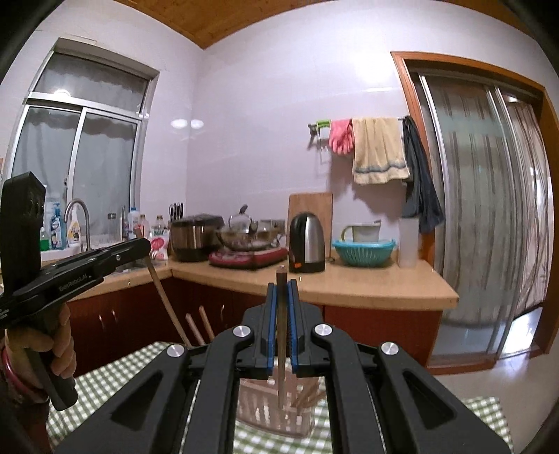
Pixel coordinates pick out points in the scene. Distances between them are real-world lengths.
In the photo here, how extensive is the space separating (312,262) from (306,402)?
0.576 m

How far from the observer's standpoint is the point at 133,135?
1.316m

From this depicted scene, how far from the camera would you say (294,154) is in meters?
1.225

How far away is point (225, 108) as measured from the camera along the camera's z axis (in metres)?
1.440

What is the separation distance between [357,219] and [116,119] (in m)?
1.909

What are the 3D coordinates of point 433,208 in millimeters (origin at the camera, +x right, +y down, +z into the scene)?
(733, -132, 839)

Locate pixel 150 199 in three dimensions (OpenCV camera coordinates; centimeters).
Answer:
(-96.3, -26.9, 135.8)

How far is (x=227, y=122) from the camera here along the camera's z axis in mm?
1435

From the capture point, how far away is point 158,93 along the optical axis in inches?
49.66

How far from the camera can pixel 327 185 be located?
115.5cm

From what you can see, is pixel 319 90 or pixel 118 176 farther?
pixel 118 176

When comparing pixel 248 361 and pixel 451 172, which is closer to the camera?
pixel 248 361

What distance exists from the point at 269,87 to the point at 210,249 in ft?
3.853

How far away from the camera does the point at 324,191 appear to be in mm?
1165

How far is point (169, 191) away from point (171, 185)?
5.3cm

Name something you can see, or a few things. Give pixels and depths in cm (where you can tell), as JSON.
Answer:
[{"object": "sink", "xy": [56, 254]}, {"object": "slotted holder", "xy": [275, 412], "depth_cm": 26.7}, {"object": "sliding door", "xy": [488, 227]}]

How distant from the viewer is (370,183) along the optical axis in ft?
3.184

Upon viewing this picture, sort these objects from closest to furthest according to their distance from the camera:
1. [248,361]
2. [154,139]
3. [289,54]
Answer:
[248,361]
[289,54]
[154,139]
